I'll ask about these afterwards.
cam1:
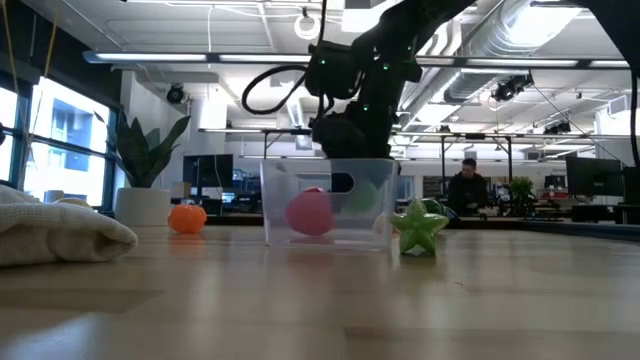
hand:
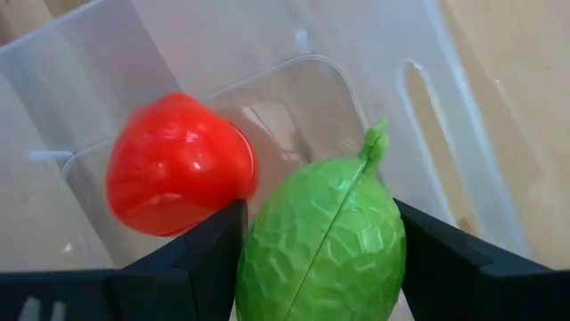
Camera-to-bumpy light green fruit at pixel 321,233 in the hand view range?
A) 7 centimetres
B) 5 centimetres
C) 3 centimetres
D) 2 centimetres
A
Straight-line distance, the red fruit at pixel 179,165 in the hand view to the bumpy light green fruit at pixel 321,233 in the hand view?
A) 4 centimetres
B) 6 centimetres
B
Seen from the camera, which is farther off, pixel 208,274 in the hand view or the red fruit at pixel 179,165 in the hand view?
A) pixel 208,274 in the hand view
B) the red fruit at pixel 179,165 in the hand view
B
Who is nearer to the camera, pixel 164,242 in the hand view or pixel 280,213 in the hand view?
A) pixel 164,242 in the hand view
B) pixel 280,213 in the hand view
B
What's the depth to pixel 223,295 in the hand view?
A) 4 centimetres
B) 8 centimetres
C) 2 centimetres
B
